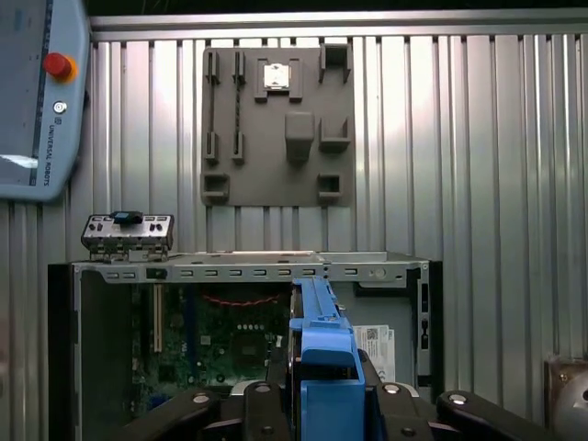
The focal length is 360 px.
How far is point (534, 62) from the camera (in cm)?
50.6
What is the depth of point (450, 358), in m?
0.50
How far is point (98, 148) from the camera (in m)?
0.51
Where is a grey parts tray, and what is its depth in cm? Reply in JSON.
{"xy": [288, 137], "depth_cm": 35.8}
